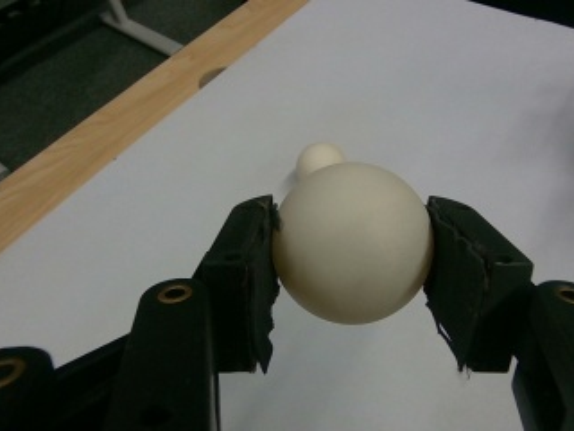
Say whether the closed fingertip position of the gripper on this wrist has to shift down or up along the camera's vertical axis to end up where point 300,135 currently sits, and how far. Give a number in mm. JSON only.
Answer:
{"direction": "up", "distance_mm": 81}

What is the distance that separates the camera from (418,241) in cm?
7.7

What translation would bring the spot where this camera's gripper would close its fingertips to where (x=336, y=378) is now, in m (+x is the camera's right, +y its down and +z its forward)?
(0.013, 0.093, 0.126)

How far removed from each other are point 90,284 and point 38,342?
1.86 inches

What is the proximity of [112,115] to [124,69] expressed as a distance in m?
1.268

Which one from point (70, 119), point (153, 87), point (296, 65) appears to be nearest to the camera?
point (296, 65)

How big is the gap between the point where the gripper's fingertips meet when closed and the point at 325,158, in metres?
0.186

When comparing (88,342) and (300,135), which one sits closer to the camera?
(88,342)

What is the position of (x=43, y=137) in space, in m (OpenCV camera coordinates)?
(-0.814, -0.263, 1.361)

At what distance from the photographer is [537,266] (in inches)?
10.32

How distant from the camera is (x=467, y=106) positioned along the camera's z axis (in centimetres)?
35.6

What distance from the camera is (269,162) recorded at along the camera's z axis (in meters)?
0.343

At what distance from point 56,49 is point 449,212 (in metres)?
1.971

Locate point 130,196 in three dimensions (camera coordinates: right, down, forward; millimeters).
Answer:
(-132, -16, 338)

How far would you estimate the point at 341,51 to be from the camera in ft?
1.379

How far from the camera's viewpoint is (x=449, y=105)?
359 mm

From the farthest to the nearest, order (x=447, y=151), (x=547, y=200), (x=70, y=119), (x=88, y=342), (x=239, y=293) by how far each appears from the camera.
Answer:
(x=70, y=119) → (x=447, y=151) → (x=547, y=200) → (x=88, y=342) → (x=239, y=293)

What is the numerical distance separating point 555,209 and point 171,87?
1.313 ft

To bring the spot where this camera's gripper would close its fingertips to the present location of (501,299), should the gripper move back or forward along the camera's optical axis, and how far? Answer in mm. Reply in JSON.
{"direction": "back", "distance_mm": 51}

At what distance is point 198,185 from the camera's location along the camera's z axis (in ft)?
1.102

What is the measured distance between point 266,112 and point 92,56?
60.18 inches

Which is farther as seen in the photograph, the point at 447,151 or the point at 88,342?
the point at 447,151

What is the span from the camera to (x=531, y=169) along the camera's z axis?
309 millimetres

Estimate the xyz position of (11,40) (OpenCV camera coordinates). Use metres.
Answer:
(-1.155, -0.737, 1.714)

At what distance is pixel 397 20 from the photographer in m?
0.442

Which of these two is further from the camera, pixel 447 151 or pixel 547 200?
pixel 447 151

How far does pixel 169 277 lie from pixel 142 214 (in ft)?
0.216
